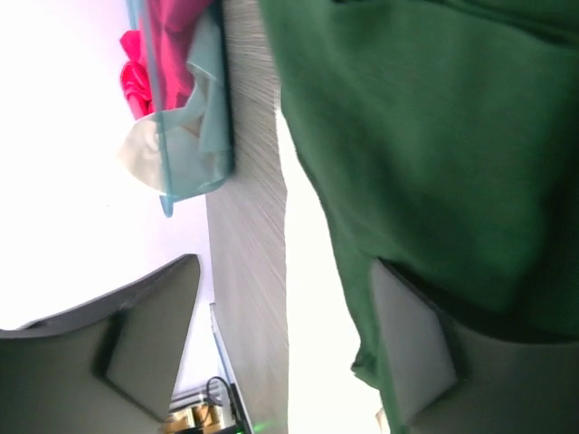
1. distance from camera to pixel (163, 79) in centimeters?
33
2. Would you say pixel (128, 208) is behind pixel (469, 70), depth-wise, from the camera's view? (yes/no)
yes
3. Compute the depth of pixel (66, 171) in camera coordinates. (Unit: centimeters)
59
